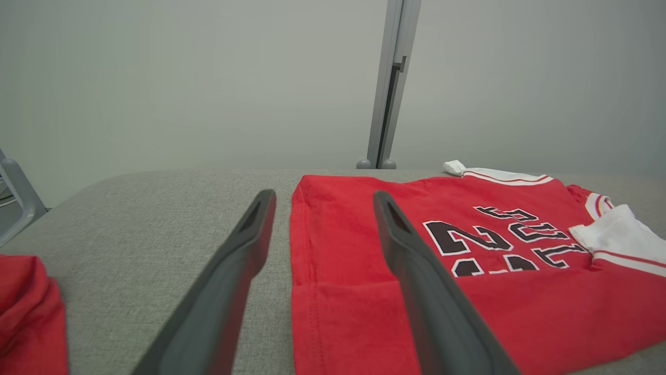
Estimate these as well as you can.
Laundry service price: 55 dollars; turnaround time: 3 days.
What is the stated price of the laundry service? The stated price of the laundry service is 55 dollars.
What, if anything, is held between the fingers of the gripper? Nothing is held.
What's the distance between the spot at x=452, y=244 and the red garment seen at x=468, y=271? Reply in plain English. The red garment seen at x=468, y=271 lies at a distance from the spot at x=452, y=244 of about 1.2 inches.
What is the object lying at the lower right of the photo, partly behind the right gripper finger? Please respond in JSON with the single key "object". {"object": "sports jersey"}
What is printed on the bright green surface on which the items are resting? The surface is grey, not green.
